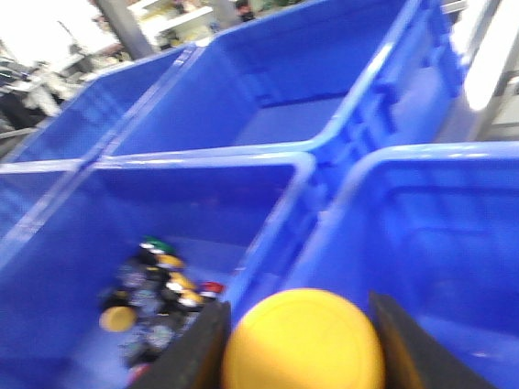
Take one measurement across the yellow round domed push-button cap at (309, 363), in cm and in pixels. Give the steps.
Real size ≈ 3.4 cm
Opposite edges: (223, 363), (383, 363)
Apparent size = 383 - 223 = 160 px
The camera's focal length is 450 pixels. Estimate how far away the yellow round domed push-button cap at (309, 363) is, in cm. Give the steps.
Distance from the camera = focal length · real size / apparent size = 450 · 3.4 / 160 = 9.6 cm
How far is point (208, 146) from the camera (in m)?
0.780
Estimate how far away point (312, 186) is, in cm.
36.3
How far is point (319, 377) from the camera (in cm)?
9.0
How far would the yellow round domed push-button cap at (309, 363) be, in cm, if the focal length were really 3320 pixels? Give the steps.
Distance from the camera = focal length · real size / apparent size = 3320 · 3.4 / 160 = 70.5 cm
